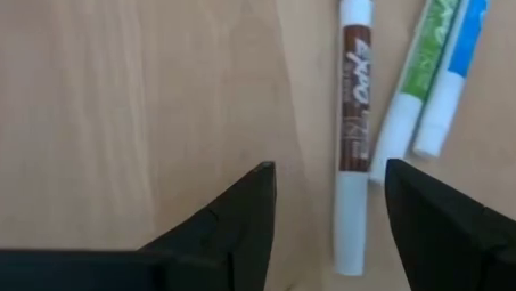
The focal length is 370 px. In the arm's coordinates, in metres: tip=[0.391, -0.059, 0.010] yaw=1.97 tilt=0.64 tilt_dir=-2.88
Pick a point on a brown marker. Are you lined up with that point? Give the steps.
Brown marker: at (355, 1)
Going straight down, the gripper lands at: (321, 177)
Error right in the picture ≈ 0.011 m
Error up in the picture ≈ 0.060 m
Picture right, in the arm's axes = (cos(yaw), sin(yaw)) = (cos(1.97), sin(1.97)) = (-0.389, 0.921)
Picture up, in the arm's axes = (-sin(yaw), cos(yaw)) = (-0.921, -0.389)
Move = error right · picture right + error up · picture up = 0.011 · (-0.389, 0.921) + 0.060 · (-0.921, -0.389) = (-0.060, -0.013) m
Target = tip + move = (0.391, -0.059) + (-0.060, -0.013) = (0.331, -0.072) m
Length of the move = √((-0.060)² + (-0.013)²) = 0.061 m
Lined up (within 0.02 m)? 0.061 ≥ 0.02, so no
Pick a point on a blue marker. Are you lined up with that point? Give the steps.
Blue marker: at (437, 119)
Going straight down, the gripper lands at: (321, 177)
Error right in the picture ≈ 0.039 m
Error up in the picture ≈ 0.020 m
Picture right, in the arm's axes = (cos(yaw), sin(yaw)) = (cos(1.97), sin(1.97)) = (-0.389, 0.921)
Picture up, in the arm's axes = (-sin(yaw), cos(yaw)) = (-0.921, -0.389)
Move = error right · picture right + error up · picture up = 0.039 · (-0.389, 0.921) + 0.020 · (-0.921, -0.389) = (-0.034, 0.028) m
Target = tip + move = (0.391, -0.059) + (-0.034, 0.028) = (0.357, -0.031) m
Length of the move = √((-0.034)² + 0.028²) = 0.044 m
Lined up (within 0.02 m)? 0.044 ≥ 0.02, so no
